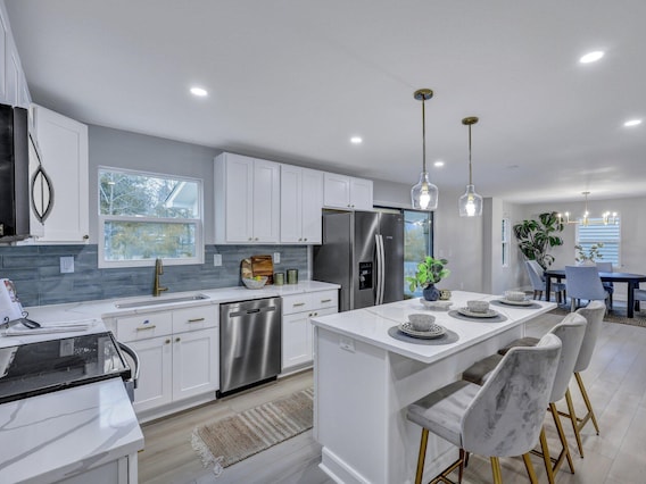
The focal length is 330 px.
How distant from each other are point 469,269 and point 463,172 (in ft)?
9.76

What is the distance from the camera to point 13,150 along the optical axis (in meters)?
1.07

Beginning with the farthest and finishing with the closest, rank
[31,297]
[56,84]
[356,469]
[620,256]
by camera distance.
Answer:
[620,256], [31,297], [56,84], [356,469]

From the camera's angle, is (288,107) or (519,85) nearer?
(519,85)

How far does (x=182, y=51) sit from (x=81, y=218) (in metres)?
1.50

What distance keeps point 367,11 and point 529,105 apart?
5.28 feet

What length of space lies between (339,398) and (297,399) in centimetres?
117

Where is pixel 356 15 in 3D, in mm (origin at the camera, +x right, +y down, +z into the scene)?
(155, -1028, 1472)

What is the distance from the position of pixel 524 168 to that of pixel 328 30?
153 inches

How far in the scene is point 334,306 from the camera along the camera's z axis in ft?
12.4

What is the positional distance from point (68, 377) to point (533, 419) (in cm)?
185

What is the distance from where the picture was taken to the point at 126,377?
1.34 m

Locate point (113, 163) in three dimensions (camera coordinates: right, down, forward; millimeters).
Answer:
(-1851, -700, 2977)

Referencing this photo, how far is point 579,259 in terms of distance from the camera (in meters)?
7.66

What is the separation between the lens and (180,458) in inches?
86.6

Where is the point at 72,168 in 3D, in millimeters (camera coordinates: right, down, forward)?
(-1779, -522, 2407)

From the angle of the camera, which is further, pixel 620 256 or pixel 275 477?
pixel 620 256

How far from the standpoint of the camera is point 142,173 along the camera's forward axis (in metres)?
3.13

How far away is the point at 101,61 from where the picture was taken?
1923mm

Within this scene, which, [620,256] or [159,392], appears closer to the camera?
[159,392]

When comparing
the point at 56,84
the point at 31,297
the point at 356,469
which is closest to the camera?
the point at 356,469

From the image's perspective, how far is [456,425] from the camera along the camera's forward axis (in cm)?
145

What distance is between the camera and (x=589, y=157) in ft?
12.2
